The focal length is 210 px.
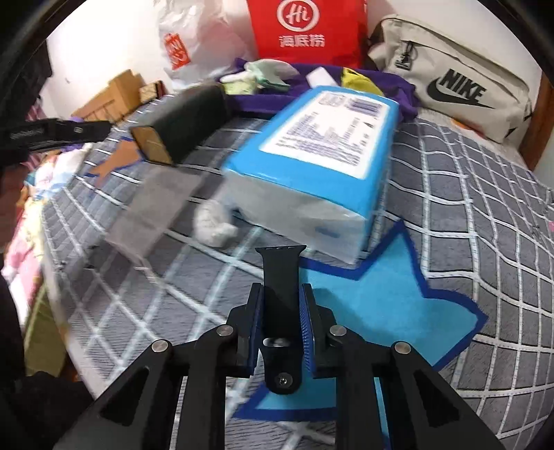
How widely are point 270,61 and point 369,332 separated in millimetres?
400

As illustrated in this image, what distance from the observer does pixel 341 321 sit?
11.3 centimetres

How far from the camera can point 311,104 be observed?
0.150 metres

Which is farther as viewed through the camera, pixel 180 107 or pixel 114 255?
pixel 180 107

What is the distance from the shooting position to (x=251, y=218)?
15.2cm

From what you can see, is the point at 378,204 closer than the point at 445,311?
No

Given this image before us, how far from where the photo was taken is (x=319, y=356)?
0.217ft

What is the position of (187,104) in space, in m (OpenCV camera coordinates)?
(-0.111, -0.155, 0.199)

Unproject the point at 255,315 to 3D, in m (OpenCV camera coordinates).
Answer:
(-0.012, 0.035, 0.088)

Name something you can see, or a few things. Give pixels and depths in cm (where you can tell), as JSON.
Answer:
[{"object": "buckle", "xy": [279, 277], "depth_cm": 12.7}, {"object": "crumpled tissue", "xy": [215, 225], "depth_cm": 14.1}, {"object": "clear plastic bag", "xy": [156, 211]}]

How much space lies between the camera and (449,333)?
0.294 feet

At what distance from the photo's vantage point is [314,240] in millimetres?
132

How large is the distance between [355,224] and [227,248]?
9.2 centimetres

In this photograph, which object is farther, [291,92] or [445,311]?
[291,92]

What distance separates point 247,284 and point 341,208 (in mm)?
76

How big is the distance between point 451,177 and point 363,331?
17.7 centimetres

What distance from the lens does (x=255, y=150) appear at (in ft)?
0.403

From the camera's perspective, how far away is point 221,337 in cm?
7.1
